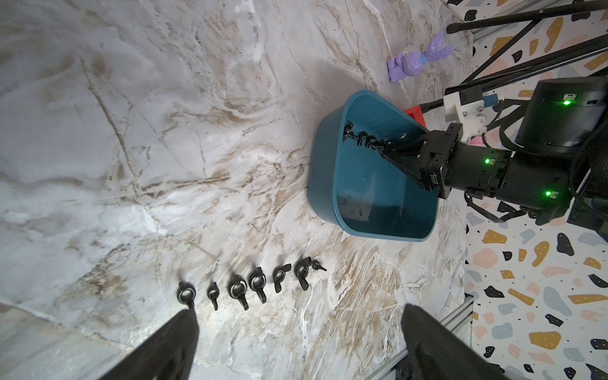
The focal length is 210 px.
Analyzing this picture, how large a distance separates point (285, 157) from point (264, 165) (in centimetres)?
3.1

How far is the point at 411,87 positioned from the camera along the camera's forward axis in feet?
1.37

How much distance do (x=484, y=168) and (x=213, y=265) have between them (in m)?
0.33

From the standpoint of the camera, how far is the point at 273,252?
263mm

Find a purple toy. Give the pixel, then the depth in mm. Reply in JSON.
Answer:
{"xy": [411, 61], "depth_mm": 336}

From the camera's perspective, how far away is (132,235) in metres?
0.19

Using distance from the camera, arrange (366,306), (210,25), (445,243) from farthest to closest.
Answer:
(445,243)
(366,306)
(210,25)

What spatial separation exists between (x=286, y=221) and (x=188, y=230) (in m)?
0.11

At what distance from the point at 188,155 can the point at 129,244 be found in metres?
0.09

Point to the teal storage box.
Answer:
[324, 184]

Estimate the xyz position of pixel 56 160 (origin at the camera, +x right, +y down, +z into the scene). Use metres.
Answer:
(-0.182, -0.027, 0.159)

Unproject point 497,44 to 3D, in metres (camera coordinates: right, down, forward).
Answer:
(0.529, -0.386, 0.574)

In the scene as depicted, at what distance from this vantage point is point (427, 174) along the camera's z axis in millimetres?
279

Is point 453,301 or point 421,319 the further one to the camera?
point 453,301

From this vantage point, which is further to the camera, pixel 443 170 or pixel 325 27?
pixel 325 27

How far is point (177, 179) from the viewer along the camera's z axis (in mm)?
203

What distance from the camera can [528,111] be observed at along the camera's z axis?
0.21 metres

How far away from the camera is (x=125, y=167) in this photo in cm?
18.1

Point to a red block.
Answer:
(415, 113)

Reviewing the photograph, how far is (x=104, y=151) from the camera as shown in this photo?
0.17 m
